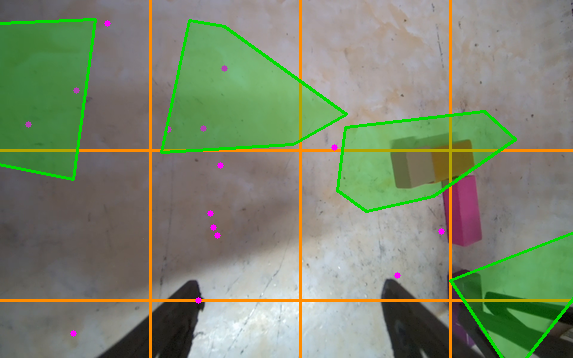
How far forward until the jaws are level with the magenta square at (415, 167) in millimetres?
89 mm.
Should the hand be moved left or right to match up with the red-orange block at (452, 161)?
Right.
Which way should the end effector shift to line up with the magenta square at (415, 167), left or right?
Right.
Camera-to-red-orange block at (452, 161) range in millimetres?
184 mm.
